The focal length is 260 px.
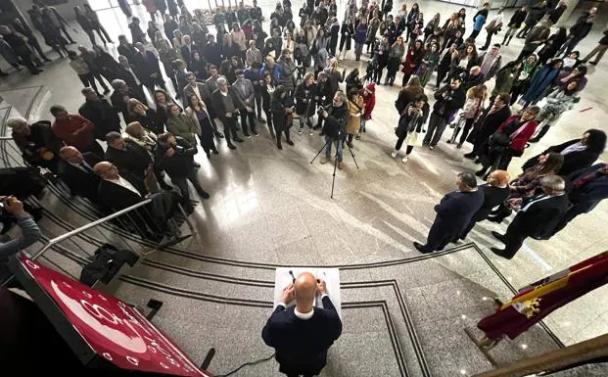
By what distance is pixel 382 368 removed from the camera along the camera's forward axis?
9.84ft

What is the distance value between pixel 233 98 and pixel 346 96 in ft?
8.44

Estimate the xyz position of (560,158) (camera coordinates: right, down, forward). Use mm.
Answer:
(3842, -455, 3922)

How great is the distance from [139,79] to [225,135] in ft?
12.1

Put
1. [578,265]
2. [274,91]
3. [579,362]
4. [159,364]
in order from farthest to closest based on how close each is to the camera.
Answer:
[274,91], [578,265], [159,364], [579,362]

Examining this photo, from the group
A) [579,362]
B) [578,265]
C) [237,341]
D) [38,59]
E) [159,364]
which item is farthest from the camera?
[38,59]

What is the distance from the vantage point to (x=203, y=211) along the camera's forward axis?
5.03 meters

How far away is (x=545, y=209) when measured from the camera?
136 inches

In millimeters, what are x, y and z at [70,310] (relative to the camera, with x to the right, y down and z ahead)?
(-1290, 677, 1449)

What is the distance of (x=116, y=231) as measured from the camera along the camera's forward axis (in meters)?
4.32

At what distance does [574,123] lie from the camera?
7340 millimetres

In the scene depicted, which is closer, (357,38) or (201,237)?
(201,237)

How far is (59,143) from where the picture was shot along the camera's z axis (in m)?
4.50

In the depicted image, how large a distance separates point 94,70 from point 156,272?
6.62 metres

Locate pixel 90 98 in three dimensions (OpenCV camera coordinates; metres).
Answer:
(-4.00, -1.69, 4.90)

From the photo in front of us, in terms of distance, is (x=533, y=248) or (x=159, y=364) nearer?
(x=159, y=364)

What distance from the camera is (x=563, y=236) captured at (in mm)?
4645

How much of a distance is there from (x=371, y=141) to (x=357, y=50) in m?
5.59

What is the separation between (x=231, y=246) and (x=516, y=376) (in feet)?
12.5

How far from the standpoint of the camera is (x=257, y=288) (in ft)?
12.4

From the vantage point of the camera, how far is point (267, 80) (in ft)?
20.3

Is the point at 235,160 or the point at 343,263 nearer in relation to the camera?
the point at 343,263

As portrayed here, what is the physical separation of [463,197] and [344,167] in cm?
299
